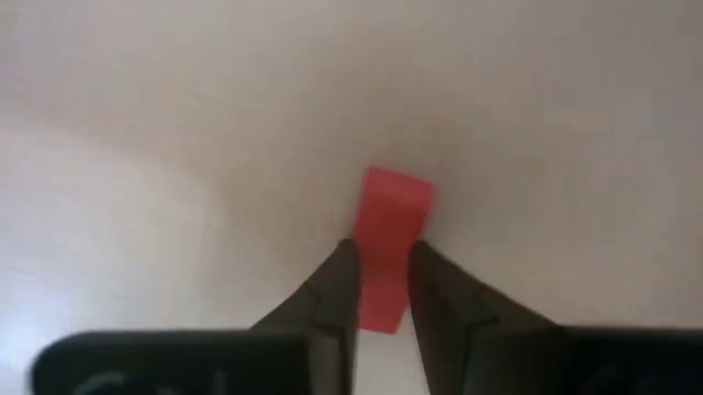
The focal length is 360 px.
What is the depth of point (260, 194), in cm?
11.0
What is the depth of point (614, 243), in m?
0.111
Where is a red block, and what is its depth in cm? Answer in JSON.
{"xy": [397, 195], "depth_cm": 9.8}
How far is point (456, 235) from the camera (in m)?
0.112
